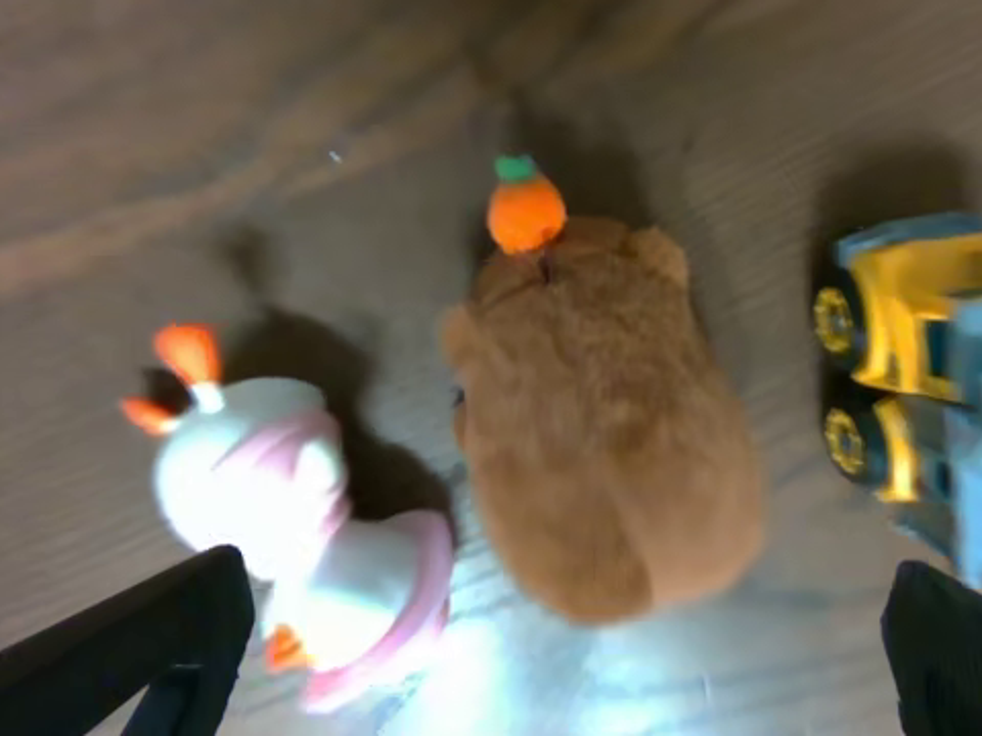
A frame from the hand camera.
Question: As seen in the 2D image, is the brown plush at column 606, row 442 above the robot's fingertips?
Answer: yes

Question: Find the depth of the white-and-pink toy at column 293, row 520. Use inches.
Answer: 7.5 inches

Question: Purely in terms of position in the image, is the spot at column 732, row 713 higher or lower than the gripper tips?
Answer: lower

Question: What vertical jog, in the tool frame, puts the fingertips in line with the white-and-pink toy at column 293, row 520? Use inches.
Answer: down: 1.9 inches

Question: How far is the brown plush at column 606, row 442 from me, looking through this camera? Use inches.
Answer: 6.2 inches

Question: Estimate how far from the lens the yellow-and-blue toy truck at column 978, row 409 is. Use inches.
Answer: 6.7 inches

